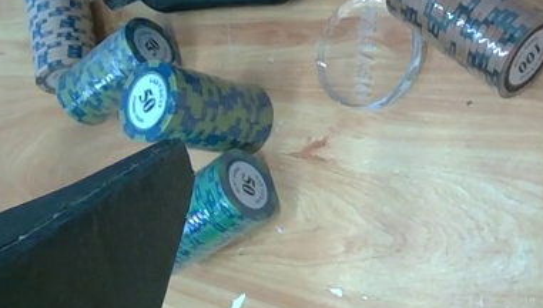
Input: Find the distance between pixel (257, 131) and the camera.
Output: about 0.333 m
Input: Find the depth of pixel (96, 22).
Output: about 0.454 m
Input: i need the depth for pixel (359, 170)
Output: about 0.300 m
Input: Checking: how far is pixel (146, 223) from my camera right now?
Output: about 0.133 m
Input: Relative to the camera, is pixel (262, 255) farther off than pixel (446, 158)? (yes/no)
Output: yes
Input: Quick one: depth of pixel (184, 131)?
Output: about 0.303 m
